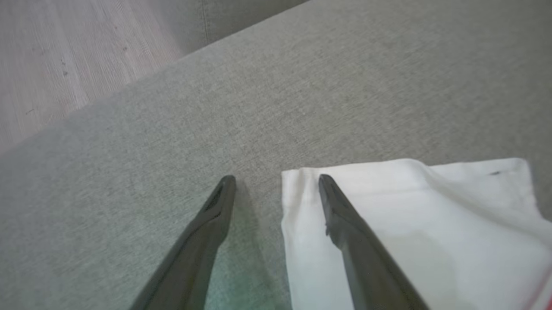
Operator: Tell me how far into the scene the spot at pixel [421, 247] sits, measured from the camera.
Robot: 3.8 inches
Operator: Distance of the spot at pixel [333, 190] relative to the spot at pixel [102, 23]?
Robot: 30.0 inches
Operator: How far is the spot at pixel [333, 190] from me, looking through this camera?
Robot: 3.5 inches
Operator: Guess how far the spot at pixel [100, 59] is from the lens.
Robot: 20.4 inches
